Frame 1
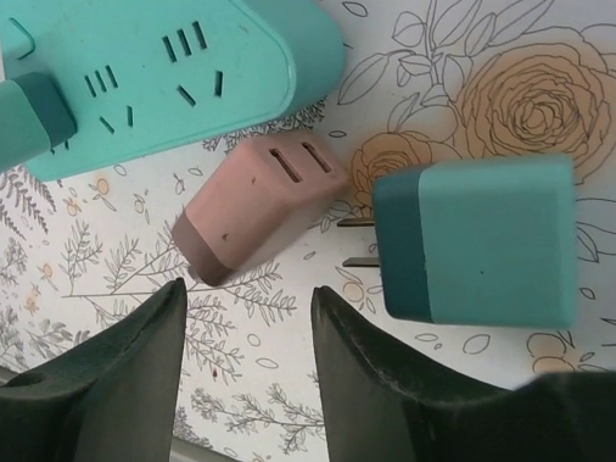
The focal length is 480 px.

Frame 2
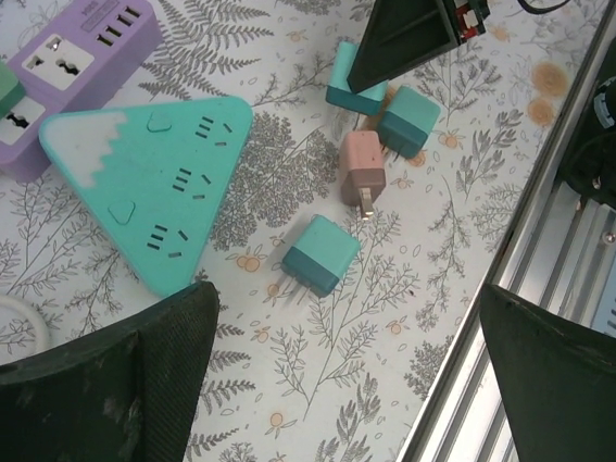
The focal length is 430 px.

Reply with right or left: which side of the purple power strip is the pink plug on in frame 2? right
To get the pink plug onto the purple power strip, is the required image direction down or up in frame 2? up
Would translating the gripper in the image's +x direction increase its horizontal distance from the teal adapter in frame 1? no
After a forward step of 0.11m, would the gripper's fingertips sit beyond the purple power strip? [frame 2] no
